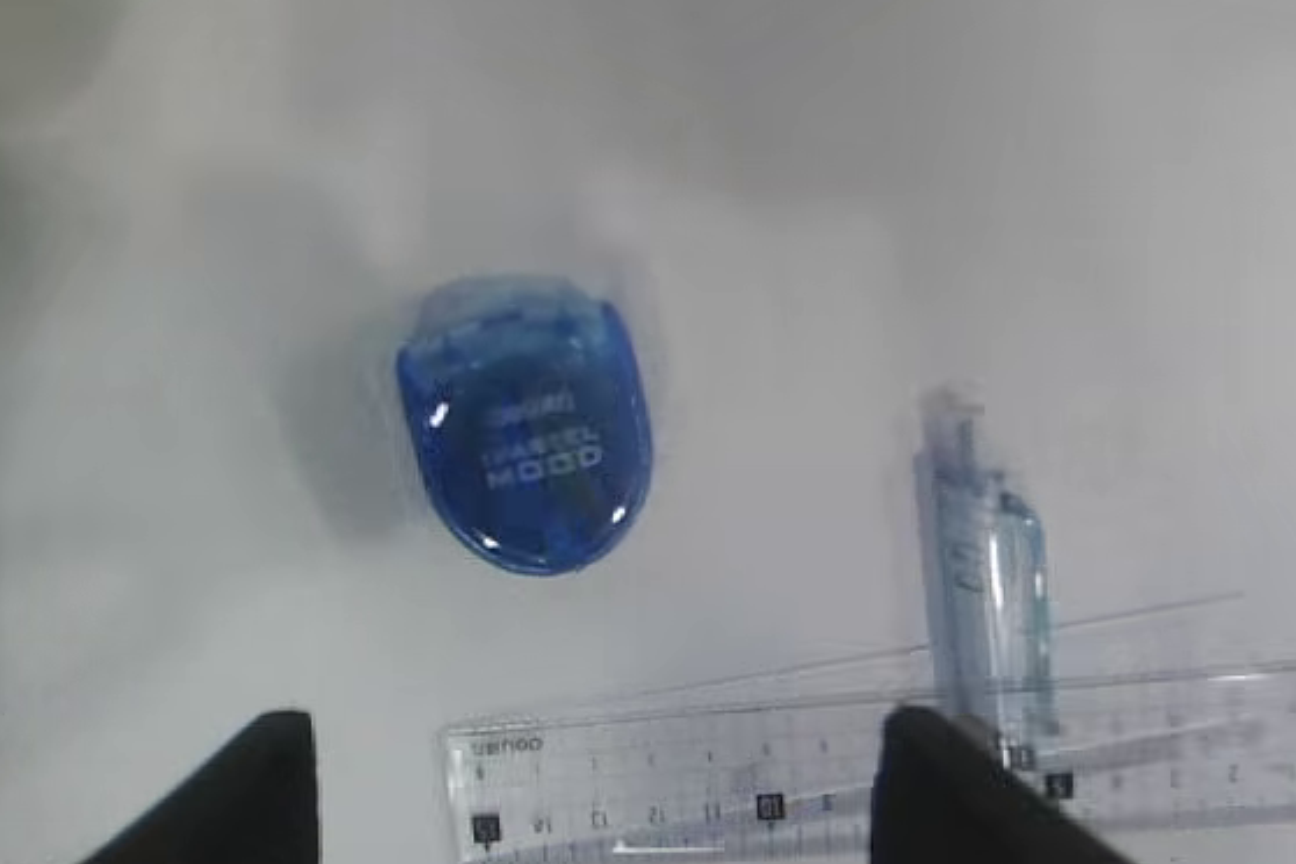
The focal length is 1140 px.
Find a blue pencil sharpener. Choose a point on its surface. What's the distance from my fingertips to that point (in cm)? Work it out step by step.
Where the fingertips would meet: pixel (599, 789), depth ≈ 12.0 cm
Blue pencil sharpener: pixel (521, 389), depth ≈ 16.7 cm
Forward = object depth - fingertip depth = 16.7 - 12.0 = 4.7 cm
Right of the fingertips ≈ -1.1 cm
Down from the fingertips ≈ -4.6 cm
Total distance = √(forward² + right² + down²) = √(4.7² + (-1.1)² + (-4.6)²) = 6.7 cm
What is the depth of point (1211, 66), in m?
0.190
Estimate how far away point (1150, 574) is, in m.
0.206
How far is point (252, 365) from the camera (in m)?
0.180
